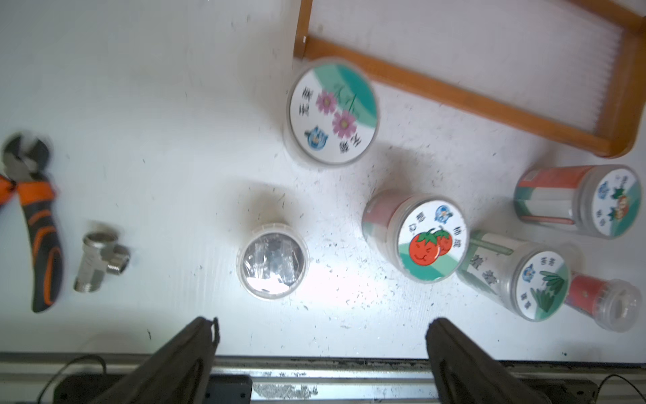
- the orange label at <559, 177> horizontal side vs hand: right
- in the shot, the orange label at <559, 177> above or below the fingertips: above
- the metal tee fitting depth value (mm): 223
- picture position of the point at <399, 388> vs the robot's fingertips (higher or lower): lower
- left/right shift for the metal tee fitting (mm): 219 left
